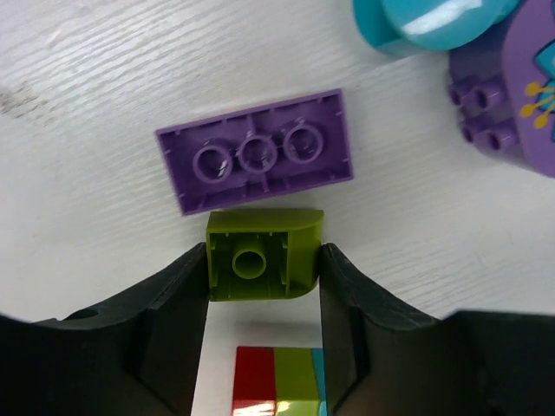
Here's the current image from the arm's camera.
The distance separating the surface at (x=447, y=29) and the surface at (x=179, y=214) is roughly 11.5 cm.
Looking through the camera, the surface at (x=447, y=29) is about 9.5 cm away.
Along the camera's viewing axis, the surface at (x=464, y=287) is 16.4 cm out.
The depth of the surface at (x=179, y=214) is 14.5 cm.
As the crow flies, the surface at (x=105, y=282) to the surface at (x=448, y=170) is 16.0 cm.
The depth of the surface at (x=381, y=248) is 15.5 cm.
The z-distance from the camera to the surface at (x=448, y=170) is 14.3 cm.
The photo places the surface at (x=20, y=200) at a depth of 13.9 cm.
